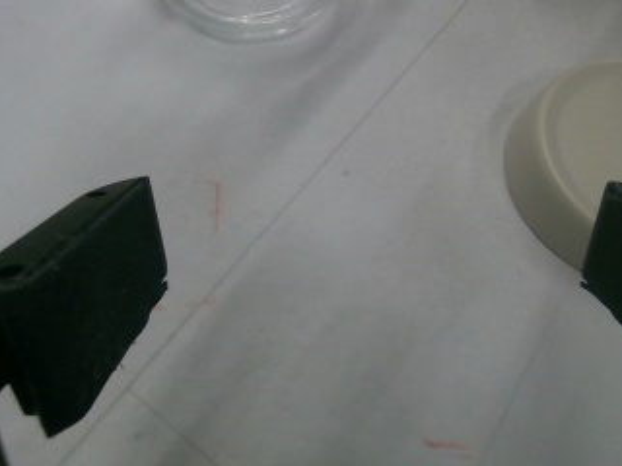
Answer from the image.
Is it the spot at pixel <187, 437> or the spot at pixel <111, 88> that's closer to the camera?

the spot at pixel <187, 437>

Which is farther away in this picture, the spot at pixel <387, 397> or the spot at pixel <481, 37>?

the spot at pixel <481, 37>

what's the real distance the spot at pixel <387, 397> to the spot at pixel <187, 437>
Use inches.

2.2 in

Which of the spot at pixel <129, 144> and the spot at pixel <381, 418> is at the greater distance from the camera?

the spot at pixel <129, 144>

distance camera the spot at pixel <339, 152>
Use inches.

6.0 in

